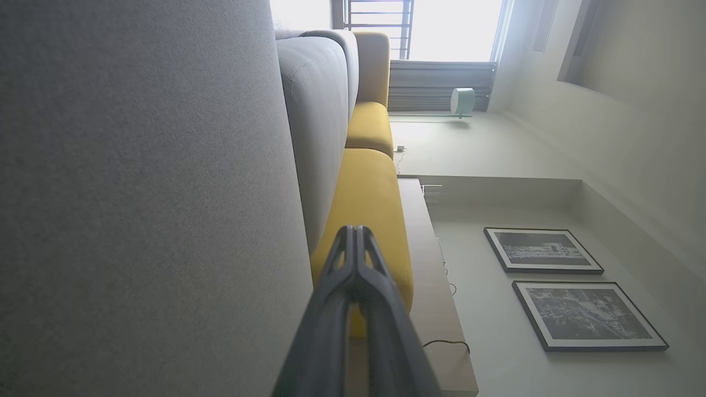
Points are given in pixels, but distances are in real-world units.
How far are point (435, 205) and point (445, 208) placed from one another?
84 millimetres

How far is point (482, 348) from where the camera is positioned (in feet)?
4.088

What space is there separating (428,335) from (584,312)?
1.059 metres

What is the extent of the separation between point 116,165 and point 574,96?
10.099 feet

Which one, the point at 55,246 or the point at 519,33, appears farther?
the point at 519,33

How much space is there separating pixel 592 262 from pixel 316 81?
2.061m

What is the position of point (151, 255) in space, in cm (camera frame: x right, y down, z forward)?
(-12.1, 3.9, 16.0)

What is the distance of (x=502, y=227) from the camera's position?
1.964 m

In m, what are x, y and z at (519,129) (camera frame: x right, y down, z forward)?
(1.830, -0.675, 2.898)

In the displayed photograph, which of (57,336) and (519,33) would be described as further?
(519,33)

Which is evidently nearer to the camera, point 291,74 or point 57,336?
point 57,336

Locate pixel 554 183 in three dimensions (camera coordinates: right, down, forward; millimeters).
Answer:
(1566, -57, 2043)

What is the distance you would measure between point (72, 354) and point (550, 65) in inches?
135.68

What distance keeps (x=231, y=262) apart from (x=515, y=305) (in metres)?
1.665

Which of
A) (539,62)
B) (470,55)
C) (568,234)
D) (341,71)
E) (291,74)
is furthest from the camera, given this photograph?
(470,55)

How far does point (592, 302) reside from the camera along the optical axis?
144.6cm

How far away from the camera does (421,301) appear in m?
1.137

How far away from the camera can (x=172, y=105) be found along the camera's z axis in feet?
0.567

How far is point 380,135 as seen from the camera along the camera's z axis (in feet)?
5.953

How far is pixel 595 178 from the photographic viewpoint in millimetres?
2021

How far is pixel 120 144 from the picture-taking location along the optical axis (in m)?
0.139

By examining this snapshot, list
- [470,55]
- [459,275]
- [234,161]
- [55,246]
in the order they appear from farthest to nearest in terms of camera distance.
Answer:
[470,55] → [459,275] → [234,161] → [55,246]

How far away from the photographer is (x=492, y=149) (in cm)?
243.1
